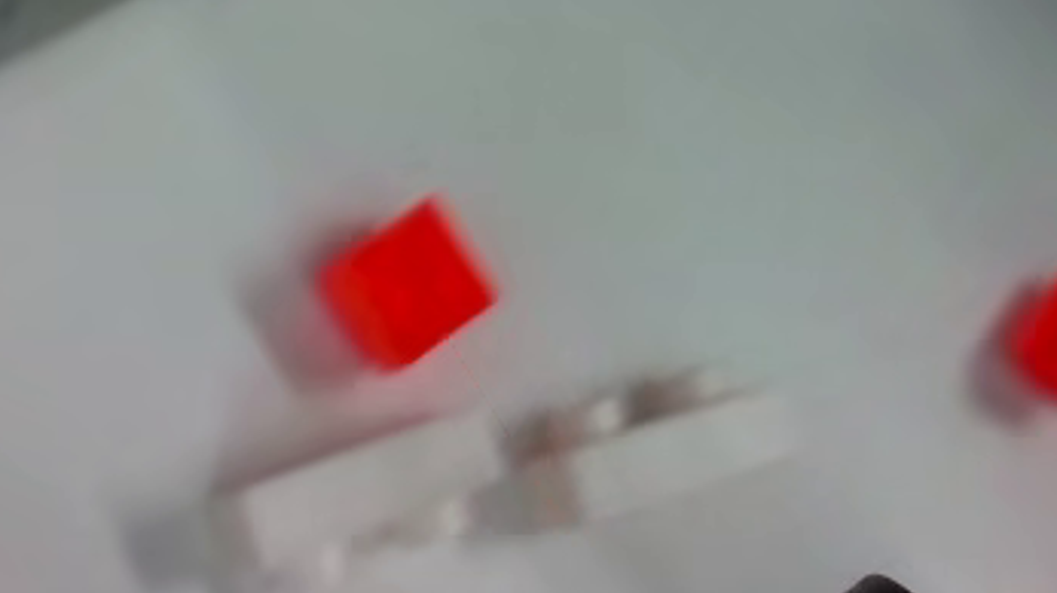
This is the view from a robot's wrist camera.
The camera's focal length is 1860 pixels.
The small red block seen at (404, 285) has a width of 1.9 centimetres.
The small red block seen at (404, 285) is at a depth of 23.4 centimetres.
